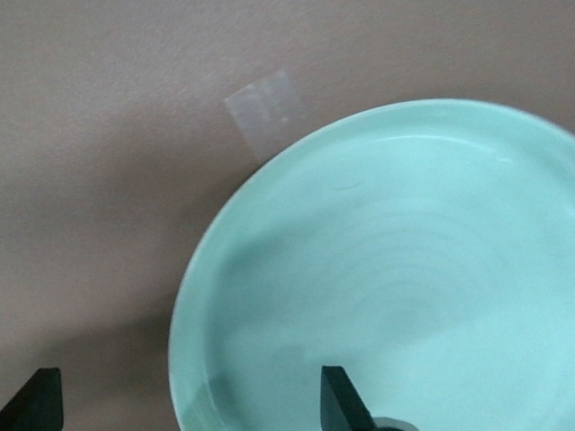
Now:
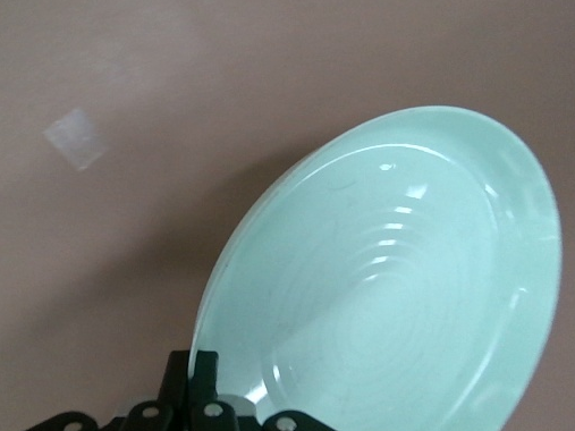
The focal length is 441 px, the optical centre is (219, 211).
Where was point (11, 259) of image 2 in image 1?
[132, 296]
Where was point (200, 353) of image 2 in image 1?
on the gripper
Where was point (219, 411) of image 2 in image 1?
on the gripper
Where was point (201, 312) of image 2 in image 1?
moved
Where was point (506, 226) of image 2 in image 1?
out of view
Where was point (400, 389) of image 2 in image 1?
out of view
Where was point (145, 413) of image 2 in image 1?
on the gripper
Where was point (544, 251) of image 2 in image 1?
out of view
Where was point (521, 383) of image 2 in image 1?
out of view
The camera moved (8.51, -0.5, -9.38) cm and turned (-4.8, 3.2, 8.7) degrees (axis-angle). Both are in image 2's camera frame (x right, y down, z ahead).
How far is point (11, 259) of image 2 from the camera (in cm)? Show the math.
Match in image 1: (132, 296)
Lens distortion: small
Corrected for the turn = (132, 296) rotated by (4.8, -3.2, -8.7) degrees = (119, 273)
Parallax in x = 119 - 11 = 108 px
Pixels from centre = 119 - 219 = -100 px
Depth = (focal length · move right - pixels from centre · move ahead) / parallax = (441 · 8.51 - (-100) · (-9.38)) / 108 = (3752.91 - 938) / 108 = 2814.91 / 108 = 26.1 cm
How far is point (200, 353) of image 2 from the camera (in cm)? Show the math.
Match in image 1: it moves with the camera, so can't triangulate
Depth by eye ≈ 15.6 cm
